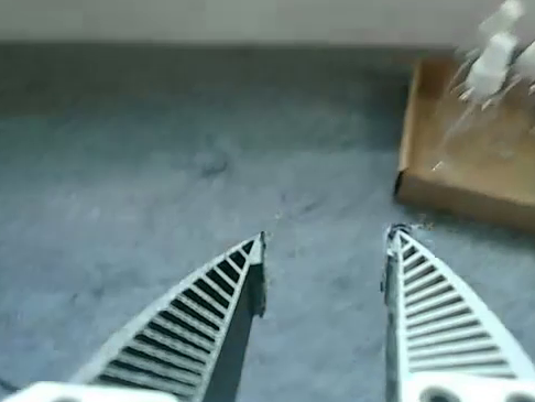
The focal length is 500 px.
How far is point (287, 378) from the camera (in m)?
0.32
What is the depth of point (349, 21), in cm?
54.2
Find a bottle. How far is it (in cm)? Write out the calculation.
Location: (476, 125)
Edge pixels: (449, 96), (496, 108)
Apparent size = sqrt((496 - 449)^2 + (108 - 96)^2) = 49 px
Physical size: about 4.1 cm
Distance = focal length * physical size / apparent size = 500 * 4.1 / 49 = 41.8 cm
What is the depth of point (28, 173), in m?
0.41
